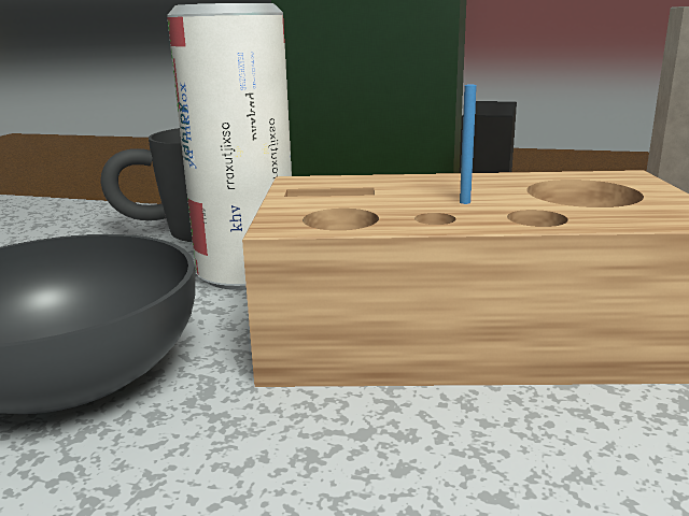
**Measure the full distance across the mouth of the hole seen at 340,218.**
Approximately 28 millimeters.

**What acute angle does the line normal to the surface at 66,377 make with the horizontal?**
Approximately 17°.

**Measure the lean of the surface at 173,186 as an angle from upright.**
Approximately 5°.

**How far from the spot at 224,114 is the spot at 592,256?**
Approximately 167 millimeters.

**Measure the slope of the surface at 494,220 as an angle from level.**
Approximately 0°.

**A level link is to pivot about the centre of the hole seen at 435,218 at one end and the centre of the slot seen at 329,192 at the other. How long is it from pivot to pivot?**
Approximately 57 millimeters.

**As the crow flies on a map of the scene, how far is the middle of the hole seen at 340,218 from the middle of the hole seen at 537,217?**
Approximately 71 millimeters.

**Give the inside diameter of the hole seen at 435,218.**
Approximately 15 millimeters.

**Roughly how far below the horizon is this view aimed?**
Approximately 21°.

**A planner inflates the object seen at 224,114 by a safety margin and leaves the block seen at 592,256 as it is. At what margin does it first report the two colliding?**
Approximately 4 millimeters.

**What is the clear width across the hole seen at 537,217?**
Approximately 21 millimeters.

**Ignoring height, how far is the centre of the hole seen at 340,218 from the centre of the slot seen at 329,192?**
Approximately 39 millimeters.

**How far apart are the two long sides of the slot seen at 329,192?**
Approximately 13 millimeters.

